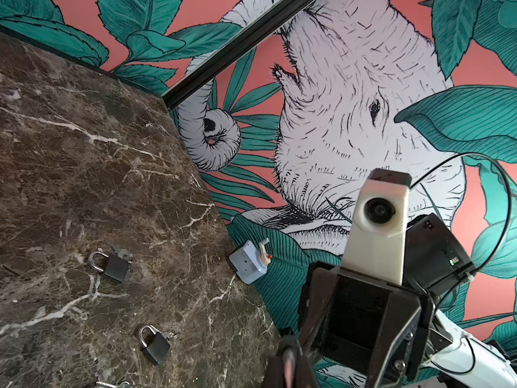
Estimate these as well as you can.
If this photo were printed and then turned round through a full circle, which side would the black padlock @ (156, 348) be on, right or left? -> left
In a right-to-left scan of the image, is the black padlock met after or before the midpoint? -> after
